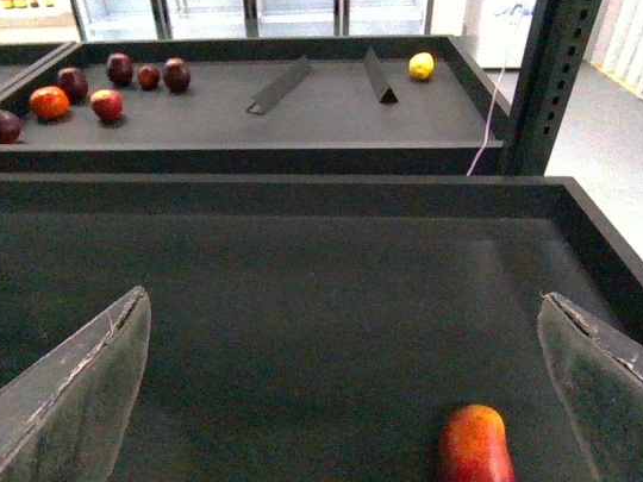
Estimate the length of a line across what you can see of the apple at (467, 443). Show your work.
True span ≈ 6.0 cm
Endpoints: (439, 443), (506, 443)
Span in pixels = 506 − 439 = 67 px
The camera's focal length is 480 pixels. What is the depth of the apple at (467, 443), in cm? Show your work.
Distance = focal length × true span ÷ span in pixels = 480 × 6.0 ÷ 67 = 43.0 cm
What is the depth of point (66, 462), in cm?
7.0
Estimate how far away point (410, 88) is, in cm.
125.0
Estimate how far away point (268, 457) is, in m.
0.47
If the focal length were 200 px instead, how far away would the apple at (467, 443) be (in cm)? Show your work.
Distance = focal length × true span ÷ span in pixels = 200 × 6.0 ÷ 67 = 17.9 cm
